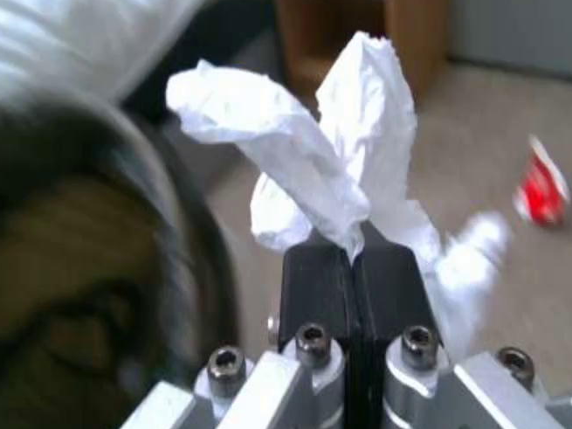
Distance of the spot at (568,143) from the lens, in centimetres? Its depth is about 102.4 centimetres.
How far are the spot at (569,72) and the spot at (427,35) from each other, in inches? Approximately 16.3 inches.
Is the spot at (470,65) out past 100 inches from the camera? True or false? False
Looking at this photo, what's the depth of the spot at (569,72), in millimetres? 1184 millimetres from the camera.
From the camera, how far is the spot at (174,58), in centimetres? That's 104.5 centimetres.
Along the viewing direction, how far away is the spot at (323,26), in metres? The spot at (323,26) sits about 1.454 metres away.
